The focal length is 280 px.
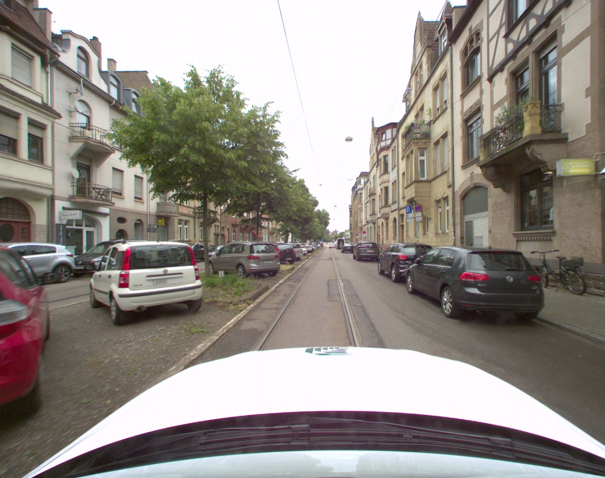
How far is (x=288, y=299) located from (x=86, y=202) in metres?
16.6

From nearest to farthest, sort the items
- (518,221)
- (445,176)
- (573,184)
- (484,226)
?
(573,184) → (518,221) → (484,226) → (445,176)

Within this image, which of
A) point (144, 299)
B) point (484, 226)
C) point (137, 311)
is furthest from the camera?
point (484, 226)

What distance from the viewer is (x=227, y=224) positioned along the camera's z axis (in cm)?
4313

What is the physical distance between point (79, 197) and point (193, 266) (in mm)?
15484

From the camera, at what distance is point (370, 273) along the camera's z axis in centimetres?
1320

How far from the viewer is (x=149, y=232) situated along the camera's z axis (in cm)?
2175

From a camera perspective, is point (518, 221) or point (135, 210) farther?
point (135, 210)

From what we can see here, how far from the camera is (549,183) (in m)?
8.00

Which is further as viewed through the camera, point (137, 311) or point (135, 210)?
point (135, 210)

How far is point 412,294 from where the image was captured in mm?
7958

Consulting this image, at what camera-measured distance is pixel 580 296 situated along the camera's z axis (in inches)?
245

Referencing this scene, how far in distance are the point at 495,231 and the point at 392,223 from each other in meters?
18.9

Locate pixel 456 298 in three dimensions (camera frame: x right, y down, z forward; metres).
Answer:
(2.98, 1.12, 5.16)

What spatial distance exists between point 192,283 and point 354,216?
217 ft

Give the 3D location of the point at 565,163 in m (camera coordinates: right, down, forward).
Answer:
(6.37, -1.82, 6.31)

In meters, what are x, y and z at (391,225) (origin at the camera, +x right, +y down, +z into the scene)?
(9.73, -1.47, 29.85)

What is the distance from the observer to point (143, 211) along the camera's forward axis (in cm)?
2411

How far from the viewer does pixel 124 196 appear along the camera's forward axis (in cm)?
2199

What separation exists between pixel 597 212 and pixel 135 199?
86.7ft

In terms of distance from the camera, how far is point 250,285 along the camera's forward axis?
8.59 meters

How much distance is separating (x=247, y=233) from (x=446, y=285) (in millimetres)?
50933

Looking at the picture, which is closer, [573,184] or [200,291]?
[200,291]
